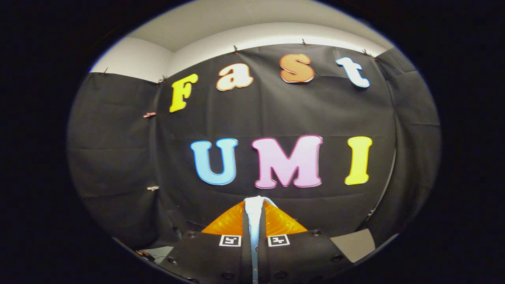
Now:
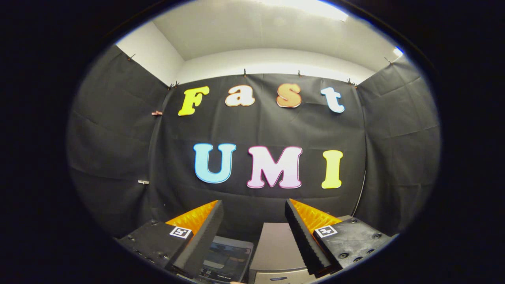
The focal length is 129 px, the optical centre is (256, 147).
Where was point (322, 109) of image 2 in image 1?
[342, 83]
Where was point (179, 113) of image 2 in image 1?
[170, 110]
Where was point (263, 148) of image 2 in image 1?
[271, 140]
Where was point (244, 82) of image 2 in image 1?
[237, 60]
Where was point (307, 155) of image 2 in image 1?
[329, 145]
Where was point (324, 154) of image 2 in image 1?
[349, 141]
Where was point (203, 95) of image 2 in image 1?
[192, 84]
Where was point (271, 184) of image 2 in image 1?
[284, 184]
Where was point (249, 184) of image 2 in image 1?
[258, 184]
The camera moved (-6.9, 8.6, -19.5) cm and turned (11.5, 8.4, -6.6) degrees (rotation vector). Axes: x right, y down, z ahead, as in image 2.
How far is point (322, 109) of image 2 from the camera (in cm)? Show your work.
Match in image 1: (342, 83)
Lens distortion: too large to triangulate
Depth by eye ≈ 86.3 cm
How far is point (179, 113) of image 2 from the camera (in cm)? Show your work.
Match in image 1: (170, 110)
Lens distortion: too large to triangulate
Depth by eye ≈ 99.0 cm
